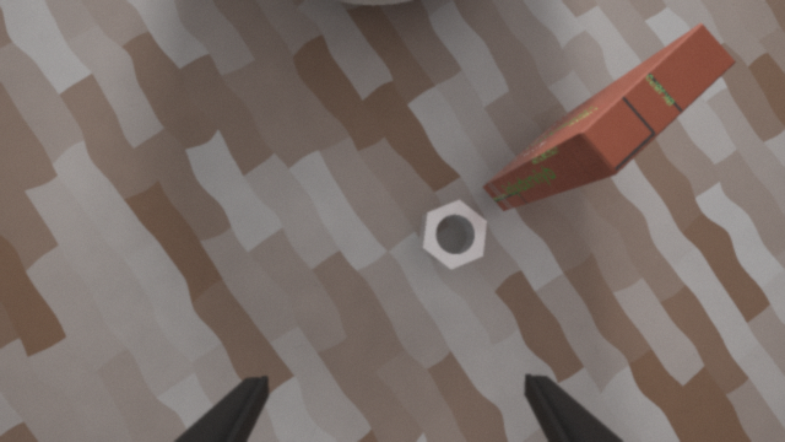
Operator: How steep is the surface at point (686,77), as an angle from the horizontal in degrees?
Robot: Approximately 0°
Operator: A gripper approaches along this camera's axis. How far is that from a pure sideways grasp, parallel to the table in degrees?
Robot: Approximately 82°
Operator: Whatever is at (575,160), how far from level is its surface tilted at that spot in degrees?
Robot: Approximately 90°
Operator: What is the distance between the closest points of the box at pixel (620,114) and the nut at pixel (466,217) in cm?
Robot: Approximately 1.6 centimetres
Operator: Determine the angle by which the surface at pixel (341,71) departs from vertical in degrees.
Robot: Approximately 90°
